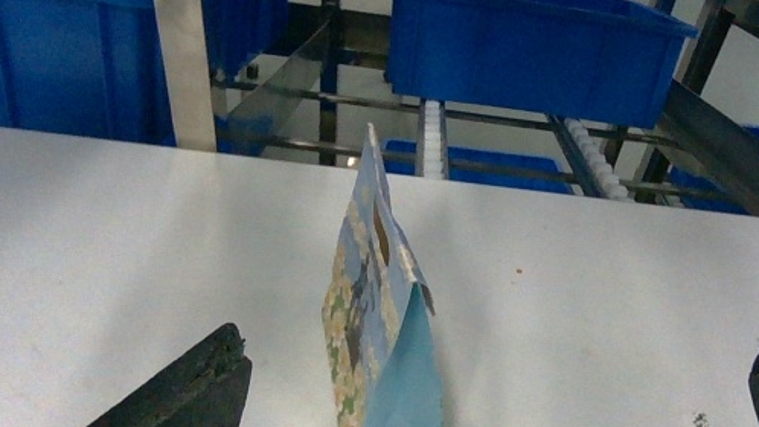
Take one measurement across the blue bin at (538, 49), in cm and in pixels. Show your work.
Physical size ≈ 43.9 cm
Edges: (392, 29), (673, 68)
Apparent size = √((673 − 392)² + (68 − 29)²) = 284 px
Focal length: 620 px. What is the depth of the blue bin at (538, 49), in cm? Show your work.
Depth = focal length × physical size / apparent size = 620 × 43.9 / 284 = 95.8 cm
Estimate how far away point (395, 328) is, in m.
0.279
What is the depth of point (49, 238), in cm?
45.4
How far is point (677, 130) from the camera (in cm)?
105.1
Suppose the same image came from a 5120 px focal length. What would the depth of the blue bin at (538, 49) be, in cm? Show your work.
Depth = focal length × physical size / apparent size = 5120 × 43.9 / 284 = 791.4 cm
